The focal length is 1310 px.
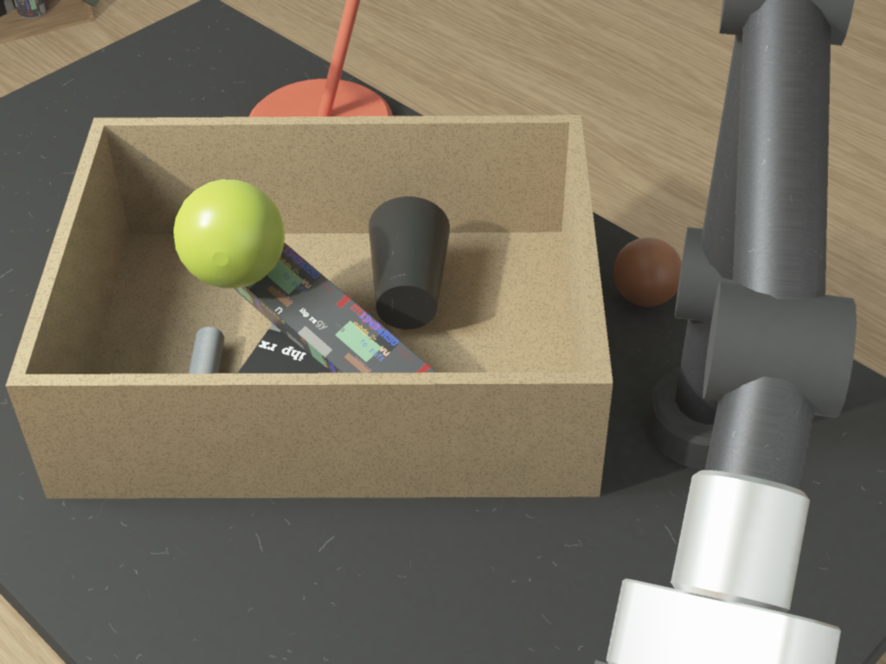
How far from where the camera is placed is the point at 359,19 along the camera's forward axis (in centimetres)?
281.6

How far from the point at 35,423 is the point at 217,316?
222 mm

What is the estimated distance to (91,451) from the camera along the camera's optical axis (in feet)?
3.000

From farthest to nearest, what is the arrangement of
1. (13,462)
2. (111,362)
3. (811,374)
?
(111,362) > (13,462) > (811,374)

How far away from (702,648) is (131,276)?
2.154ft

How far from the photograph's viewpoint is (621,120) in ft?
8.350

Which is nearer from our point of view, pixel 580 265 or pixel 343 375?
pixel 343 375

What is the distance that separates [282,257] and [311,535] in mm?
222

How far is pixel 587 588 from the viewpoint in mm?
892

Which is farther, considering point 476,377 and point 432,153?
point 432,153

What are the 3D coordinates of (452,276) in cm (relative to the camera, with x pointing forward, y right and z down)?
(111.2, 0.8, -4.7)

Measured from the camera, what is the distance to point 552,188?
1116 mm

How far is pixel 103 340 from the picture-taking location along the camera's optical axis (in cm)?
106.2

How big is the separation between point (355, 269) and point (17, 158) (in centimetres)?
36.5

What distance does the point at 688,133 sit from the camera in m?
2.513

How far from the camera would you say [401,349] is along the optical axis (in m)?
0.972

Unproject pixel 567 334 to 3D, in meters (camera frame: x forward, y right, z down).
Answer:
(1.061, 0.100, 0.002)
